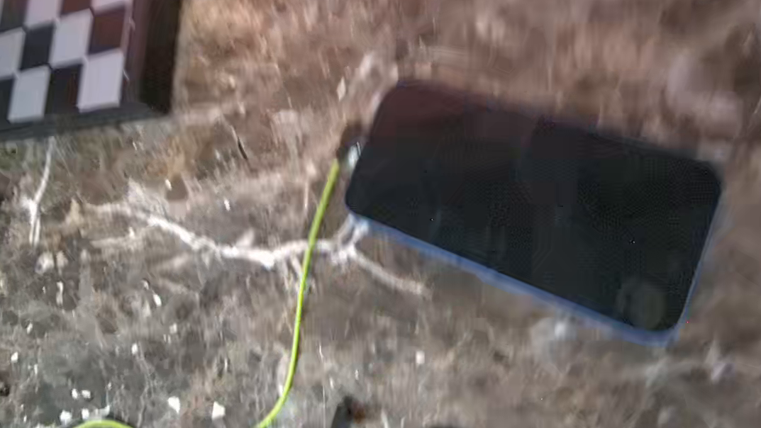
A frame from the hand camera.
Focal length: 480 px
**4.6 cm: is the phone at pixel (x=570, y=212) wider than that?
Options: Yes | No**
Yes

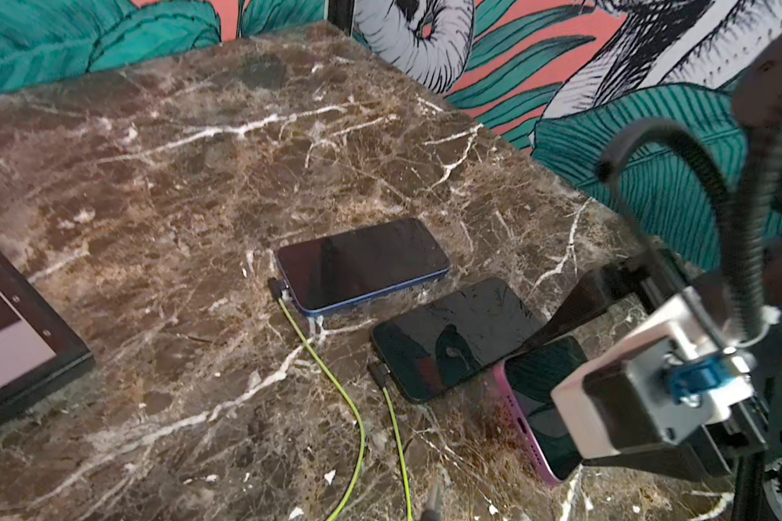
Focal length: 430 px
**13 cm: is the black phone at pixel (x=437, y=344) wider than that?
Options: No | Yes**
No

